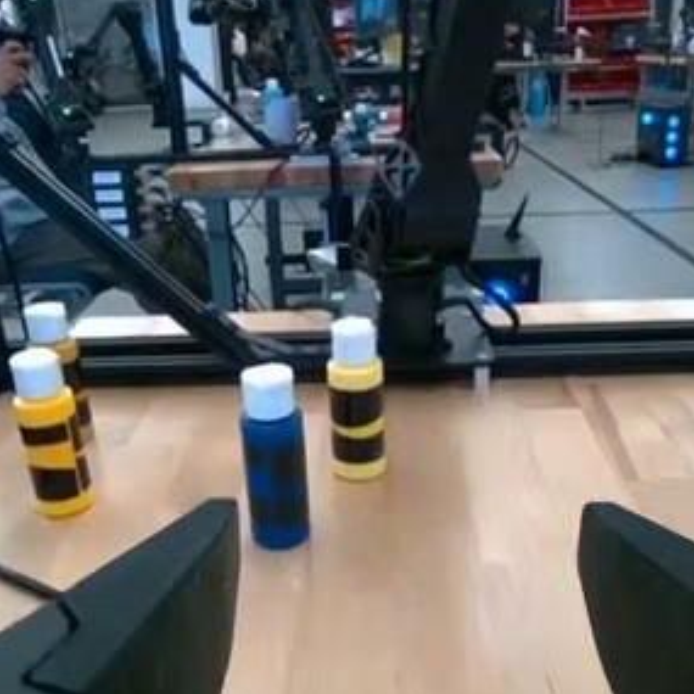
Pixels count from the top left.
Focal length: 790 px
### Would a right-to-left scan of this photo reach the small yellow bottle at (42, 395) before the blue bottle at (269, 415)?
A) yes
B) no
B) no

### Which piece, left or right, would the blue bottle at (269, 415) land in if the picture were sliced top to bottom at a point between the blue bottle at (269, 415) and the small yellow bottle at (42, 395)?
A) right
B) left
A) right

